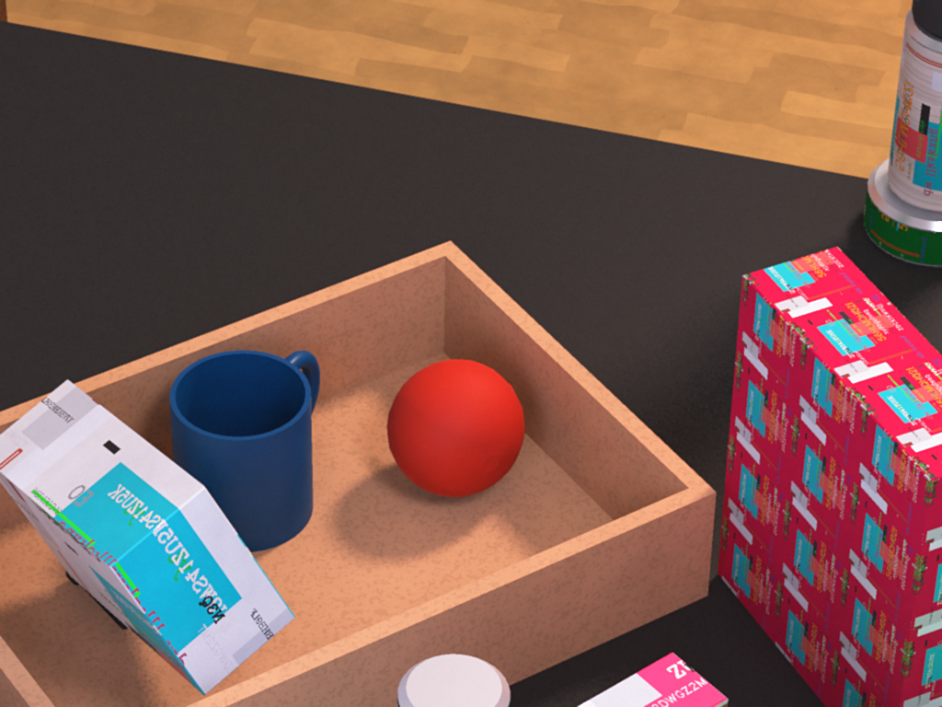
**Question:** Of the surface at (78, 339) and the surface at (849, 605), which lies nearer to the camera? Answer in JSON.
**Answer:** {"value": "surface at (849, 605)"}

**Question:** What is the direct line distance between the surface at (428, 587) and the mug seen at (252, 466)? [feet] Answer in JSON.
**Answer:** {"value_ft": 0.4}

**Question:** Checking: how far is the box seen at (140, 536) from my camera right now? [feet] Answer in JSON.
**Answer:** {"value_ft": 5.3}

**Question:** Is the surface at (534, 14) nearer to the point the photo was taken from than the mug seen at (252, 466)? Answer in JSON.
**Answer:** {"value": false}

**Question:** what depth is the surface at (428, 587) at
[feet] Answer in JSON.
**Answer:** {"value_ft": 5.9}

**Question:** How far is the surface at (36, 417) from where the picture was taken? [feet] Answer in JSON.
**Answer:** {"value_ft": 5.7}

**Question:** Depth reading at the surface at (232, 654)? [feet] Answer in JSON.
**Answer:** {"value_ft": 5.4}

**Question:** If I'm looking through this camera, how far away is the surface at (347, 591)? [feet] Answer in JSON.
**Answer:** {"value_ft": 5.9}

